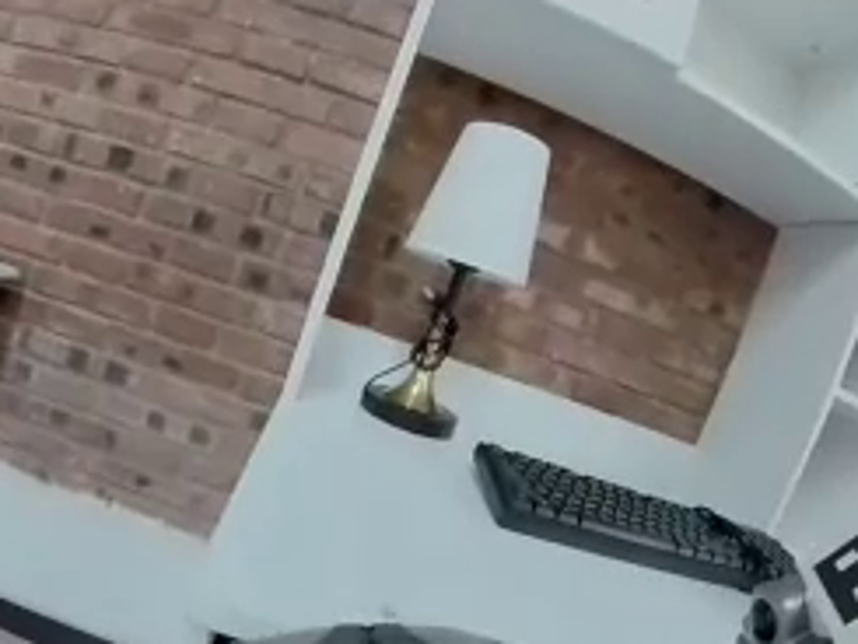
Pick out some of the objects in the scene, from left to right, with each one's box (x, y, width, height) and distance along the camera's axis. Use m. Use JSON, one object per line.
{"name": "white table lamp", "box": [361, 122, 189, 319], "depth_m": 0.579}
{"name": "black keyboard", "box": [473, 444, 322, 148], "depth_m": 0.459}

